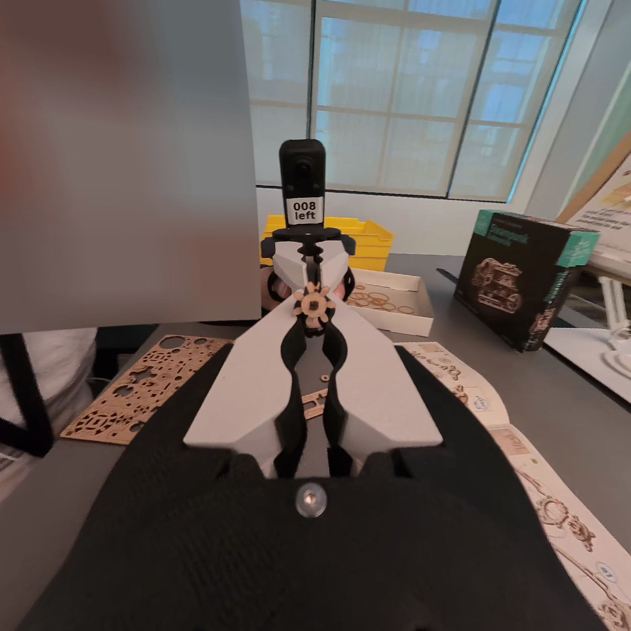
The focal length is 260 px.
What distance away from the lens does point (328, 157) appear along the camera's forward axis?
2.665 meters

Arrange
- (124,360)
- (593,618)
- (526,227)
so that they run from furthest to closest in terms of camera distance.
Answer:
(124,360) → (526,227) → (593,618)

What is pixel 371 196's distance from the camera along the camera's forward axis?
2784 millimetres

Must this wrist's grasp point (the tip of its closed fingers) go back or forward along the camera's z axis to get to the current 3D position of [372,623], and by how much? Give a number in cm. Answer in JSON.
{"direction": "back", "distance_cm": 11.6}

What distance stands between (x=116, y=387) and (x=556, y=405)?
48.4 cm

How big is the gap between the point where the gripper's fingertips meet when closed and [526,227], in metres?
0.385

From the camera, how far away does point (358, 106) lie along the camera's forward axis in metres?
2.489

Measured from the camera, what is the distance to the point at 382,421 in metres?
0.068

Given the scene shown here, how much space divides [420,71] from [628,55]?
1550 mm

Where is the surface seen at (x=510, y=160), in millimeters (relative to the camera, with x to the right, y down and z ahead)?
(2055, -1633, 2785)

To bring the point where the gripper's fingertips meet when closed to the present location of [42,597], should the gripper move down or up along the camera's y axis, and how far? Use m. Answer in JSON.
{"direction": "down", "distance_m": 0.058}

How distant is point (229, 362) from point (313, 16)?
10.677 ft

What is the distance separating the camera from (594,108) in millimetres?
2309

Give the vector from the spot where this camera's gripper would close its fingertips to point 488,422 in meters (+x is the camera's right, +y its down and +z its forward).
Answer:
(0.178, 0.122, 0.116)

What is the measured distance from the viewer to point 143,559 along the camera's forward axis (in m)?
0.043

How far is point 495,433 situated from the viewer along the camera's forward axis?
25.7 cm

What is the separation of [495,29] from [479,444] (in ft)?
12.094

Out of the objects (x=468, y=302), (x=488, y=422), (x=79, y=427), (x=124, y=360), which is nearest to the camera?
(x=79, y=427)

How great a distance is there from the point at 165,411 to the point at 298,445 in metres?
0.191

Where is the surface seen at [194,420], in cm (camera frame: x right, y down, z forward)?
(-3.2, 2.7, 6.9)

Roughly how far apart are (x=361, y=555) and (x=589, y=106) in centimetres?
383.5

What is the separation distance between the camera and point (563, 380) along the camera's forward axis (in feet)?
1.107

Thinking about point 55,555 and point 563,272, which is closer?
point 55,555

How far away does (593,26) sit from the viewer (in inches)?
89.31

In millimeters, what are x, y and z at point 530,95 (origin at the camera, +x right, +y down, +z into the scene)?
(2056, -2104, 2535)

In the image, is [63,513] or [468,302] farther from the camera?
[468,302]

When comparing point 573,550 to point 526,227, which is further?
point 526,227
